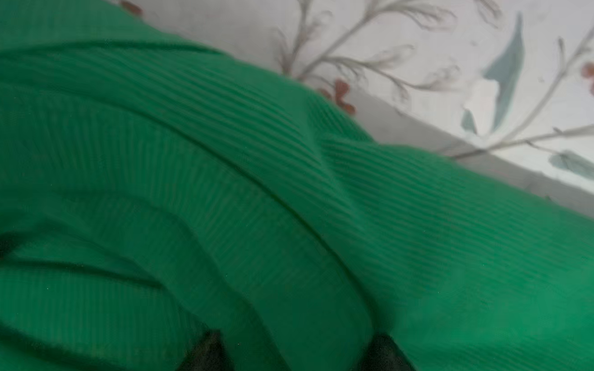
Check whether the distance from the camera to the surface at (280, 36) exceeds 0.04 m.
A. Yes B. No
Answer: A.
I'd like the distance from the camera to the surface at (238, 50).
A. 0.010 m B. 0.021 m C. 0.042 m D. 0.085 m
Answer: D.
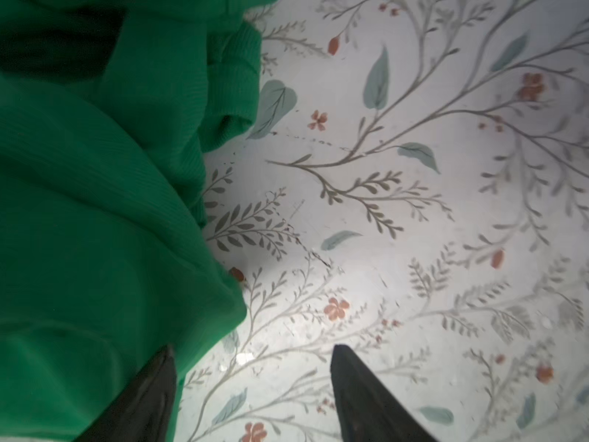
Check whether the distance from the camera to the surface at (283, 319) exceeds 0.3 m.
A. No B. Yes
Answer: A.
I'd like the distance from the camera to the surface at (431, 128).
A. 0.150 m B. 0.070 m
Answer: A.
